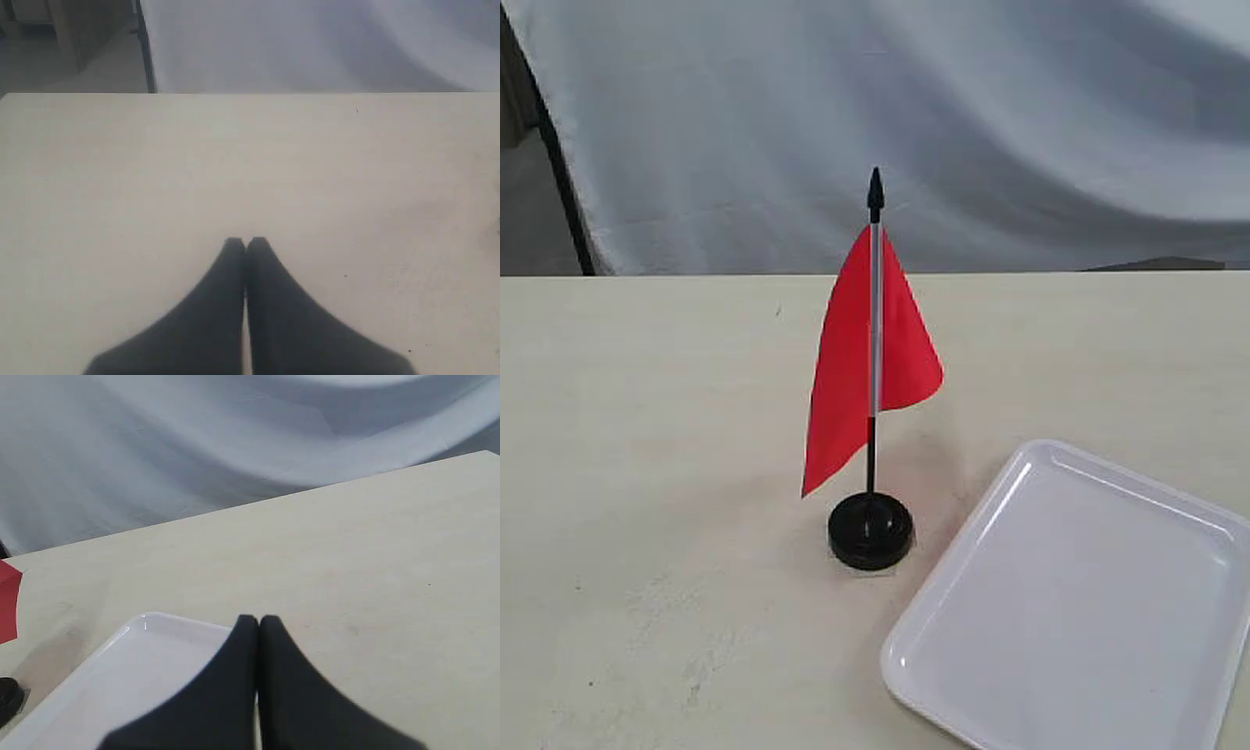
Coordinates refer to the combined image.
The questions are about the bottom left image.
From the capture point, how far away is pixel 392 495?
0.602 metres

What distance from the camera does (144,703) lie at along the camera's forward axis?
0.350m

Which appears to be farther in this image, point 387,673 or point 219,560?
point 219,560

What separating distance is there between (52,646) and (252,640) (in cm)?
43.4

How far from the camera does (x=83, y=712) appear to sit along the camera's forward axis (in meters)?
0.355

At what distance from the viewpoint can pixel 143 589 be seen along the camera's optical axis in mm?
520

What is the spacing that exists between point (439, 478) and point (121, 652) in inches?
21.04

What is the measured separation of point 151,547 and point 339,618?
1.126 ft

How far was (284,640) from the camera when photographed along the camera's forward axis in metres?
0.099

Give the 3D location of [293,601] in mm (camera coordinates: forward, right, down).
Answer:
(432, 50, 61)

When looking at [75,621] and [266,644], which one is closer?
[266,644]

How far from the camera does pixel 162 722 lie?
0.204 feet

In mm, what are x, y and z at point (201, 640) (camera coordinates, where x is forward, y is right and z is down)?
(406, -50, 99)

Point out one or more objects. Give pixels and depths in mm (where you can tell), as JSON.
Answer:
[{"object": "tray", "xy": [118, 675], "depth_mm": 387}, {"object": "red flag", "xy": [9, 602]}]

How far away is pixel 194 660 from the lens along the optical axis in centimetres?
38.3

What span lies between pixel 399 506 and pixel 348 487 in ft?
0.371

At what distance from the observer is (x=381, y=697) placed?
1.009ft

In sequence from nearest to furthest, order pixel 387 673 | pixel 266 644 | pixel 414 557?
pixel 266 644 → pixel 387 673 → pixel 414 557
